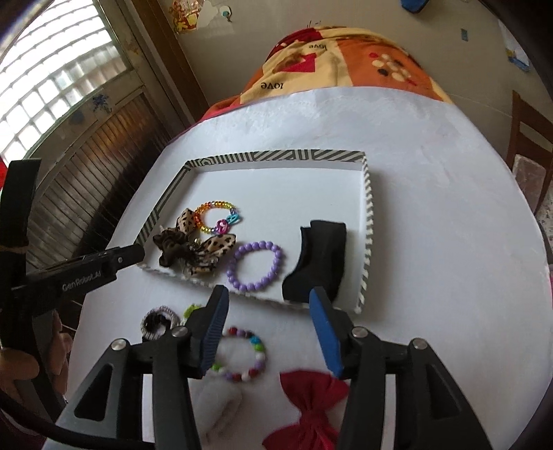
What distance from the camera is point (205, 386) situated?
0.155 metres

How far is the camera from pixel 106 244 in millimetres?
459

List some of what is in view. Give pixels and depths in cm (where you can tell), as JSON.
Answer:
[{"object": "leopard-print bow", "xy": [197, 249], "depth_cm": 26.8}, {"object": "patterned blanket", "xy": [328, 59], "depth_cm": 36.8}, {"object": "multicoloured bead bracelet", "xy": [258, 346]}, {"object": "hair ties", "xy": [156, 322]}, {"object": "wooden chair", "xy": [527, 142]}, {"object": "purple bead bracelet", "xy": [238, 280]}]

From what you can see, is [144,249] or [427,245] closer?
[427,245]

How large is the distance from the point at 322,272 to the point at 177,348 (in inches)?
5.46

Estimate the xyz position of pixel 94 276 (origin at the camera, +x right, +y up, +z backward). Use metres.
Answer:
(-0.114, -0.026, -0.104)

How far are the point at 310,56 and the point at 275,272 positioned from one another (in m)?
0.574

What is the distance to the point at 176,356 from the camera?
6.2cm

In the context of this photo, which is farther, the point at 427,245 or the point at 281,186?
the point at 281,186

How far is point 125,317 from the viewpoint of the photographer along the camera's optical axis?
0.851ft

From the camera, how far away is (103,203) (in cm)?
44.3

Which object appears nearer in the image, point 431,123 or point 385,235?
point 385,235

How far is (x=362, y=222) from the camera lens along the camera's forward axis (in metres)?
0.241

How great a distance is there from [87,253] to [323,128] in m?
0.617

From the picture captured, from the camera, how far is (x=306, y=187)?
11.82 inches

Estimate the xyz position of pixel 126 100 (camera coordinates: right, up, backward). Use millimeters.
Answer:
(-419, 405, -428)

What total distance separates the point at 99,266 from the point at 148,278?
197 mm

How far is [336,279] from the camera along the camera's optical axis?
182mm
